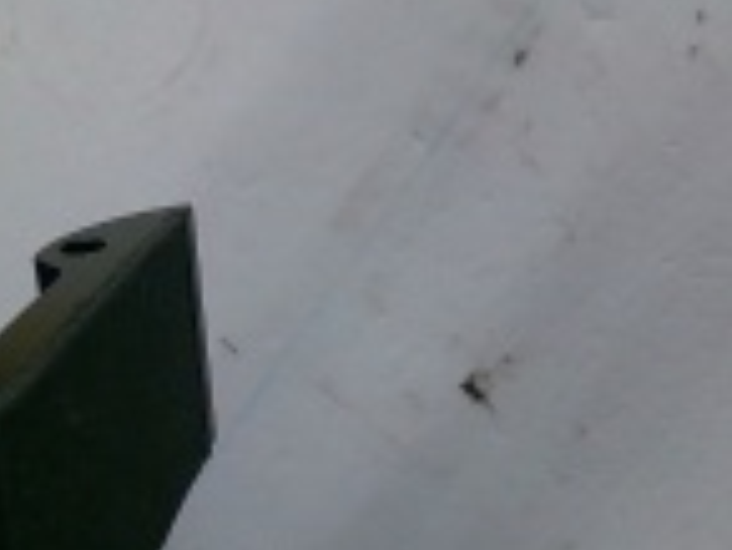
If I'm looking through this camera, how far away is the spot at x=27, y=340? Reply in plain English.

From the viewpoint of this photo, the spot at x=27, y=340 is 0.086 m away.

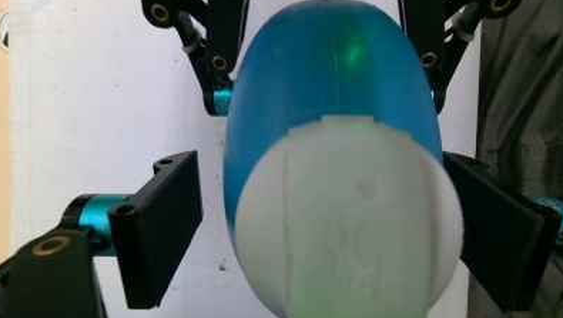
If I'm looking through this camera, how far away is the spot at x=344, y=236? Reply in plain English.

From the viewpoint of this photo, the spot at x=344, y=236 is 0.047 m away.

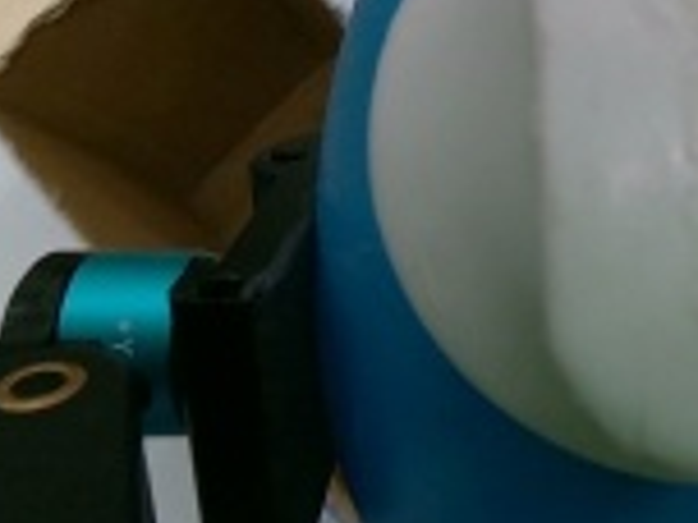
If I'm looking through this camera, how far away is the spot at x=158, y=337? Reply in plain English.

From the viewpoint of this photo, the spot at x=158, y=337 is 0.085 m away.

